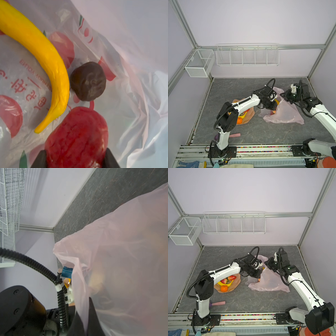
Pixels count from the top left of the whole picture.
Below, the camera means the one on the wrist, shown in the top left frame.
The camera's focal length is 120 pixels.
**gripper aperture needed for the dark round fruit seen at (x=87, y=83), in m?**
Somewhere near 0.060 m.

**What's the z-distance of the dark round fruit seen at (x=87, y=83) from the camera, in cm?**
Roughly 19.4 cm from the viewpoint.

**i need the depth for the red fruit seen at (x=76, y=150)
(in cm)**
7.5 cm or so.

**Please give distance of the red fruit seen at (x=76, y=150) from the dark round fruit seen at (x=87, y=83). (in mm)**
About 130 mm, straight-line.

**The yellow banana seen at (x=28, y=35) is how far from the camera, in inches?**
About 5.8 in.

